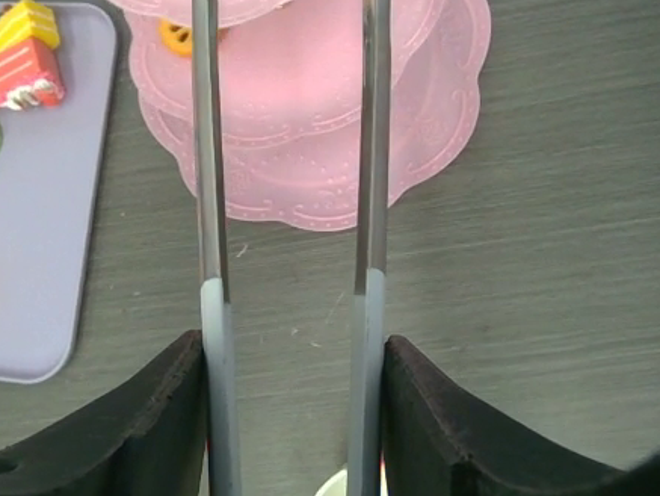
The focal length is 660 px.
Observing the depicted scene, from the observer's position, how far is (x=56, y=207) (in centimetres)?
51.2

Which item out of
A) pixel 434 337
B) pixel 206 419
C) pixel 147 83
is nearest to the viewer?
pixel 206 419

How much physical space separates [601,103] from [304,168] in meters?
0.219

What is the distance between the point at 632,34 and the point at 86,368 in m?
0.473

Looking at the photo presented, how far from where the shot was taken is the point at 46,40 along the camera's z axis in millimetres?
501

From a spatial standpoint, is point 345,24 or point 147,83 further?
point 147,83

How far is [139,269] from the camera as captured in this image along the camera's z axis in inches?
19.61

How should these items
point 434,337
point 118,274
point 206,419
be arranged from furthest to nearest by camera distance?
1. point 118,274
2. point 434,337
3. point 206,419

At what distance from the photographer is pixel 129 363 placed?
19.19 inches

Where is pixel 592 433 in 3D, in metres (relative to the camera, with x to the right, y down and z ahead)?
(0.176, 0.125, 0.442)

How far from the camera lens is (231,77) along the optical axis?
0.390 m

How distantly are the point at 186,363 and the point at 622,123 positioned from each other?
439 millimetres

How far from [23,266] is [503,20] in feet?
1.364

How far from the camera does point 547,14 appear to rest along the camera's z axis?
0.492 meters

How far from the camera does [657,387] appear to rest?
441mm

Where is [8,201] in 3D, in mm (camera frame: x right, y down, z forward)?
(-261, -37, 518)

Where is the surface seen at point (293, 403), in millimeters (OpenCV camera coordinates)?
(-27, 112, 468)

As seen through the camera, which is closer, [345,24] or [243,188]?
[345,24]

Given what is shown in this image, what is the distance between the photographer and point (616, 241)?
460 millimetres

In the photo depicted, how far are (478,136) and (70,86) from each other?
0.326 m

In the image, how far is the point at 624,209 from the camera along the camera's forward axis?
0.463m

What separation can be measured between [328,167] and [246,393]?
6.98 inches

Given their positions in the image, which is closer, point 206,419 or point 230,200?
point 206,419
